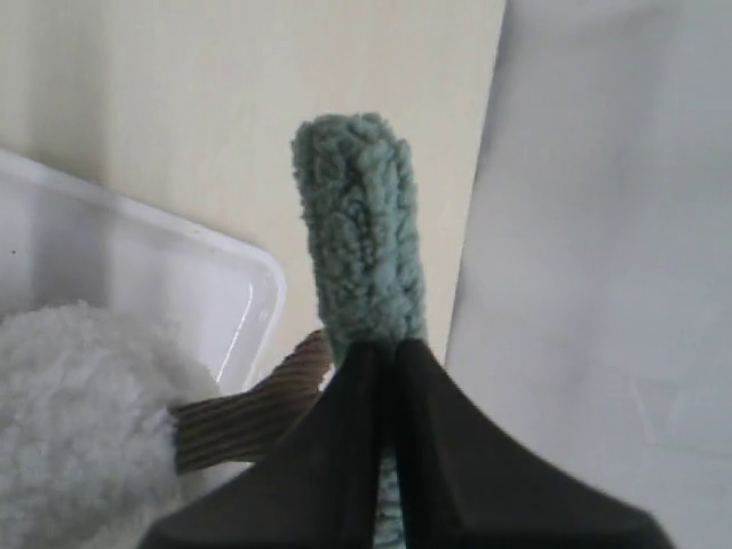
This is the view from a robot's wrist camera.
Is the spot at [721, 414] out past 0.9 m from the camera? No.
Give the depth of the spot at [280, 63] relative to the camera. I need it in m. 0.292 m.
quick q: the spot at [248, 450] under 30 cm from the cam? Yes.
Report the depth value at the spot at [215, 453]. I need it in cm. 17.6 cm.
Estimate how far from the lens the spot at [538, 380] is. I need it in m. 0.468 m.
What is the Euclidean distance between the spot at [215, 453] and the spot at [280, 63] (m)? 0.197 m.
